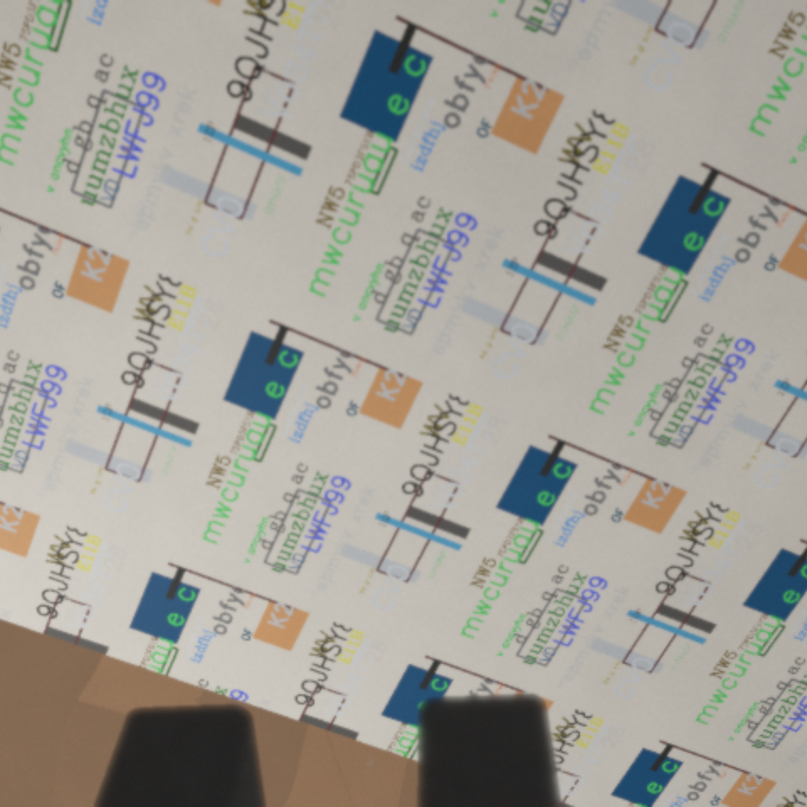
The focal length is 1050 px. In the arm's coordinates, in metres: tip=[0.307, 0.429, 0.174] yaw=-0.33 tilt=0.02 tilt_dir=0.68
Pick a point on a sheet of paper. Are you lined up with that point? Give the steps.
Sheet of paper: at (468, 357)
Spot straight below the gripper: (377, 351)
Error right in the image ≈ 0.015 m
Error up in the image ≈ -0.002 m
Image right, in the arm's axes = (cos(yaw), sin(yaw)) = (cos(-0.33), sin(-0.33)) = (0.946, -0.324)
Image up, in the arm's axes = (-sin(yaw), cos(yaw)) = (0.324, 0.946)
Move = error right · image right + error up · image up = 0.015 · (0.946, -0.324) + (-0.002) · (0.324, 0.946) = (0.014, -0.007) m
New position = tip + move = (0.307, 0.429) + (0.014, -0.007) = (0.321, 0.422) m
Distance to move = √(0.014² + (-0.007)²) = 0.016 m
Lined up (within 0.02 m)? 0.016 < 0.02, so yes
